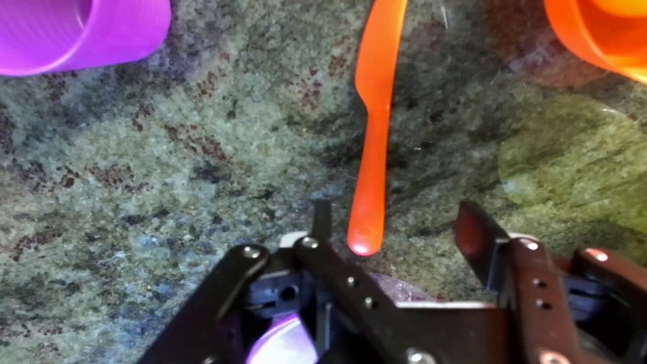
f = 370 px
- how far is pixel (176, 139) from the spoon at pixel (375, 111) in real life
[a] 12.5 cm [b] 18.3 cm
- [a] 12.5 cm
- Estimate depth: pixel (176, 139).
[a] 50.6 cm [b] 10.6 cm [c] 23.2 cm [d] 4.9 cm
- [c] 23.2 cm
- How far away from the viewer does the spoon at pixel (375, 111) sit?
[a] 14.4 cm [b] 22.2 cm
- [b] 22.2 cm
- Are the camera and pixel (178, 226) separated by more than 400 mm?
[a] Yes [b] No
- [b] No
